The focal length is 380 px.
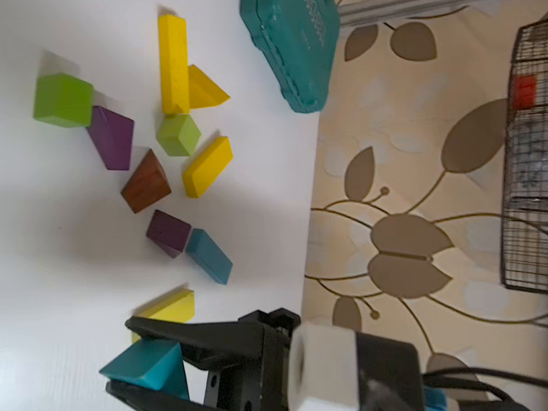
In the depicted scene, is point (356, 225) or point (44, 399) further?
point (356, 225)

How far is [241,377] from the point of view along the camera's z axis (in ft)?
0.723

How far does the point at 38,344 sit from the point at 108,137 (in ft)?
0.527

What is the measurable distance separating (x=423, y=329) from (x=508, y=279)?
159 millimetres

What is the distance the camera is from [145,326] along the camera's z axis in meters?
0.203

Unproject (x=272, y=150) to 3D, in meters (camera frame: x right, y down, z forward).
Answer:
(-0.007, -0.083, 0.620)

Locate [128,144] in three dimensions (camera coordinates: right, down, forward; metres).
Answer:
(-0.120, -0.047, 0.291)

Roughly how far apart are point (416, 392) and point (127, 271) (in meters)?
0.256

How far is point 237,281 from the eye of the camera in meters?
0.547

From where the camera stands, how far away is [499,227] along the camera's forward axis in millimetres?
759

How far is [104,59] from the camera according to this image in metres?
0.293

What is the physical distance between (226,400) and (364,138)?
2.324 feet

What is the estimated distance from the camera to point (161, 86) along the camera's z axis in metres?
0.365

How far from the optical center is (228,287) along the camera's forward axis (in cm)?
52.3

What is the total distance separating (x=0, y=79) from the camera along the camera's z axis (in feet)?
0.702

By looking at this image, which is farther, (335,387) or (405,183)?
(405,183)

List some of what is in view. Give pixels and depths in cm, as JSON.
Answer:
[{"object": "long yellow bar", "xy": [173, 63], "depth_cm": 36.0}, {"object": "brown wedge", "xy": [146, 183], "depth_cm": 33.3}, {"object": "purple wedge", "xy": [112, 139], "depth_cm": 27.9}, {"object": "green cube", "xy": [62, 101], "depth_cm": 22.9}]

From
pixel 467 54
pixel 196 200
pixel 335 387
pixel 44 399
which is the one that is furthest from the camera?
pixel 467 54
